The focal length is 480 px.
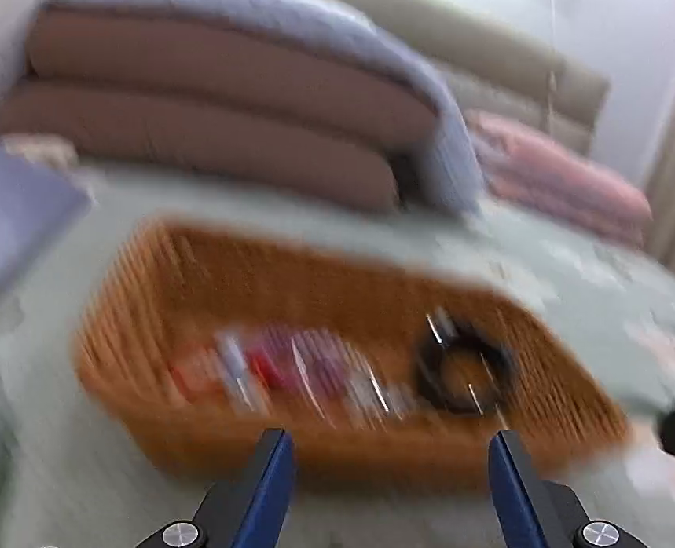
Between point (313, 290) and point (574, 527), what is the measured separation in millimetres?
276

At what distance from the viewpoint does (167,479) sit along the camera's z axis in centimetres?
20.2

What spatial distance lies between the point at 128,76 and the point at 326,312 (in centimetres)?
47.4

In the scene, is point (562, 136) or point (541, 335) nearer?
point (541, 335)

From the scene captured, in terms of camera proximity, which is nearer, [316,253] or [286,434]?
[286,434]

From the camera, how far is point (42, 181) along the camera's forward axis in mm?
414

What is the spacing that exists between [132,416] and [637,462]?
355mm

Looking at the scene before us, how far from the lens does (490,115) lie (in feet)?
5.858

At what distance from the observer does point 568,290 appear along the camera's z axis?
0.697m

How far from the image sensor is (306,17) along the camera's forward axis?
2.033 ft

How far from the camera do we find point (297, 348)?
0.271 meters

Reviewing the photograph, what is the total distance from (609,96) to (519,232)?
1562 millimetres

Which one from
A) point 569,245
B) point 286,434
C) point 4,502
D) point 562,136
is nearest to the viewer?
point 286,434

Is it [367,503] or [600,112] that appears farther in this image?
[600,112]

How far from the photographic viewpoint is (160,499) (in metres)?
0.190

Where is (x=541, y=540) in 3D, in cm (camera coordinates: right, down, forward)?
(3.5, 4.6, 7.0)

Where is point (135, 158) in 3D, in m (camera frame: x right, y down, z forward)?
(-0.282, -0.162, 0.620)

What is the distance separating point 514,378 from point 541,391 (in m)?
0.056

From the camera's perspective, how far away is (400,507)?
0.223 m

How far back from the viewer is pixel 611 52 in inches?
74.18

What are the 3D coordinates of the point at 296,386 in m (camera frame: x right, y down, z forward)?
(-0.022, 0.059, 0.251)

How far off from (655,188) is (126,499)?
8.287ft

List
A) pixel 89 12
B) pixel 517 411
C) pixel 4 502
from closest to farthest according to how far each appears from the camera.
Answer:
pixel 4 502 < pixel 517 411 < pixel 89 12
